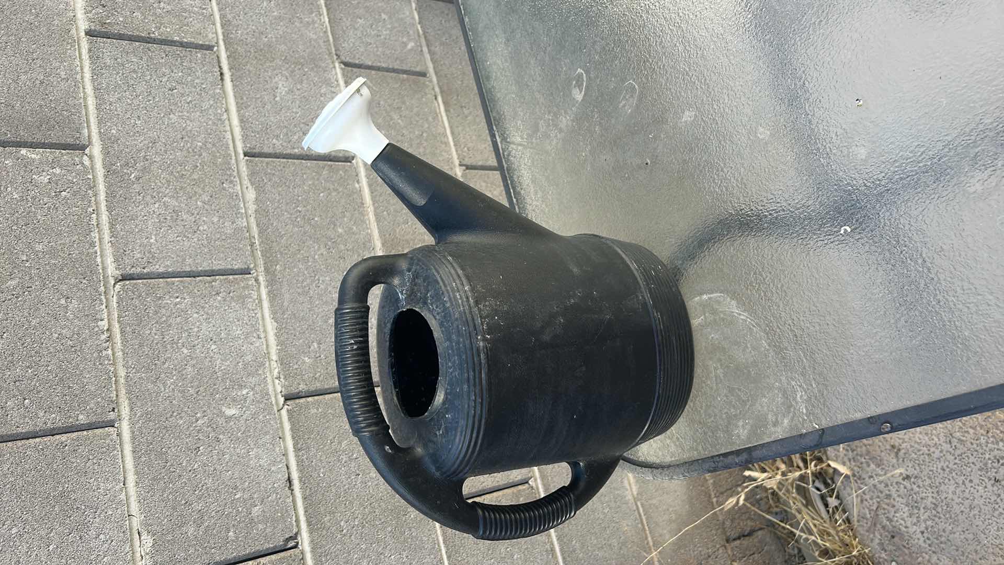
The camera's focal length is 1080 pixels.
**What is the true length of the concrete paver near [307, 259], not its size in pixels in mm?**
281 mm

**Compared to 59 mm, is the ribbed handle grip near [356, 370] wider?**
No

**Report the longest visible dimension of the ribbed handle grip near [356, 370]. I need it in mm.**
114 mm

